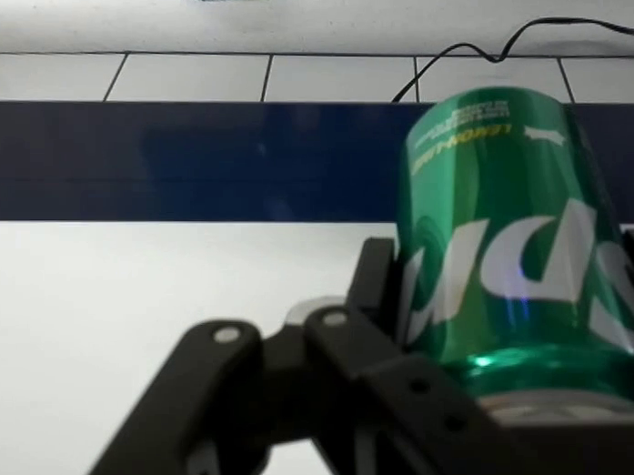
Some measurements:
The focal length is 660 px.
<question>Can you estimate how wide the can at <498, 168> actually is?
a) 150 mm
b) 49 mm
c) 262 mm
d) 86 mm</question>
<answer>b</answer>
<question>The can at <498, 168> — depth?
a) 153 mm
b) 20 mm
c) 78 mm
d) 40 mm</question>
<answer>a</answer>
